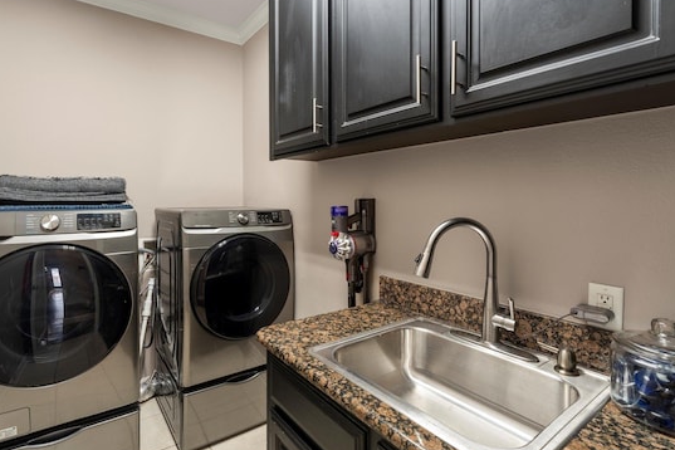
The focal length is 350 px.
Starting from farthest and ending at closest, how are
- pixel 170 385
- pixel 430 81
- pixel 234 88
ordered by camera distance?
pixel 234 88 > pixel 170 385 > pixel 430 81

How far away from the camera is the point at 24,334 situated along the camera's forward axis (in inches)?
53.0

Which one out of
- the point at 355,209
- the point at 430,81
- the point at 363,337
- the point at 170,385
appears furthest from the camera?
the point at 170,385

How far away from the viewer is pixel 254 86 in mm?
2525

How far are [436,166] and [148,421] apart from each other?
7.32 ft

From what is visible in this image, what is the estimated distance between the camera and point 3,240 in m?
1.29

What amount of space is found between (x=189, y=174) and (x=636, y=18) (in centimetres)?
247

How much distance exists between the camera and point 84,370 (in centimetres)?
149

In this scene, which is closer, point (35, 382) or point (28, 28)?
point (35, 382)

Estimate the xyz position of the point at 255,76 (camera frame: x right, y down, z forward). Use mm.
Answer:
(-616, -1119, 2502)

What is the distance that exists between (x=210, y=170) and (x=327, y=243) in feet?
4.08

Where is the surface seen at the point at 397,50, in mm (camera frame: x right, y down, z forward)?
(180, -529, 1032)

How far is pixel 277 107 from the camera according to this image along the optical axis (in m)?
1.59

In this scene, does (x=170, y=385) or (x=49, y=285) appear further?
(x=170, y=385)

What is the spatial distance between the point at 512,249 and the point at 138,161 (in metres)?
2.28

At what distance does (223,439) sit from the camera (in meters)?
1.96

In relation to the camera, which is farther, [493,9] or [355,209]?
[355,209]

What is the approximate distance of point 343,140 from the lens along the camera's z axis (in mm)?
1275

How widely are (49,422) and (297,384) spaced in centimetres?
121

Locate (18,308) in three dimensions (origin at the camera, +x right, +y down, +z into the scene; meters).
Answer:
(-1.29, 0.33, 1.33)

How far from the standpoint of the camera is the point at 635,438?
0.73m

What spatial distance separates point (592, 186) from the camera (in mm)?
990

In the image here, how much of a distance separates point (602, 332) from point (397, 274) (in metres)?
0.71
